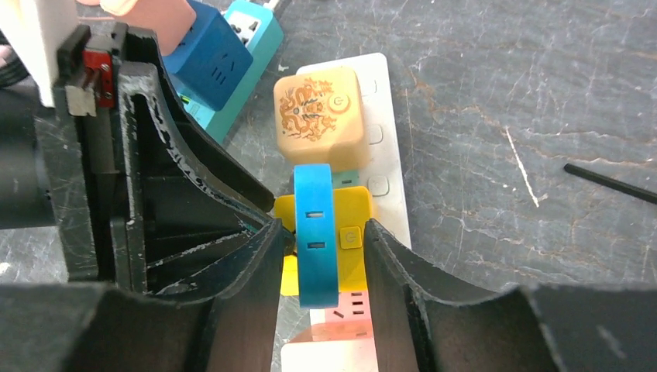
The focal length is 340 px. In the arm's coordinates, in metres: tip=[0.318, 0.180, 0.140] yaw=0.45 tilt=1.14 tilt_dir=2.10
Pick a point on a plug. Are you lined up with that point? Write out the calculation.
Plug: at (208, 62)
Going straight down, the gripper lands at: (323, 224)
Offset right in the picture ≈ -0.099 m
Offset up in the picture ≈ 0.132 m
Picture right, in the arm's axes = (cos(yaw), sin(yaw)) = (cos(0.45), sin(0.45)) = (0.900, 0.435)
Picture up, in the arm's axes = (-sin(yaw), cos(yaw)) = (-0.435, 0.900)
Move = offset right × picture right + offset up × picture up = -0.099 × (0.900, 0.435) + 0.132 × (-0.435, 0.900) = (-0.147, 0.076) m
Target = tip + move = (0.318, 0.180) + (-0.147, 0.076) = (0.171, 0.256) m
Length of the move = √((-0.147)² + 0.076²) = 0.165 m
Lined up (within 0.02 m)? 0.165 ≥ 0.02, so no
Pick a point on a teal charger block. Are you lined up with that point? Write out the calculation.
Teal charger block: at (249, 17)
Going straight down, the gripper lands at: (323, 224)
Offset right in the picture ≈ -0.089 m
Offset up in the picture ≈ 0.207 m
Picture right, in the arm's axes = (cos(yaw), sin(yaw)) = (cos(0.45), sin(0.45)) = (0.900, 0.435)
Picture up, in the arm's axes = (-sin(yaw), cos(yaw)) = (-0.435, 0.900)
Move = offset right × picture right + offset up × picture up = -0.089 × (0.900, 0.435) + 0.207 × (-0.435, 0.900) = (-0.170, 0.148) m
Target = tip + move = (0.318, 0.180) + (-0.170, 0.148) = (0.148, 0.328) m
Length of the move = √((-0.170)² + 0.148²) = 0.225 m
Lined up (within 0.02 m)? 0.225 ≥ 0.02, so no
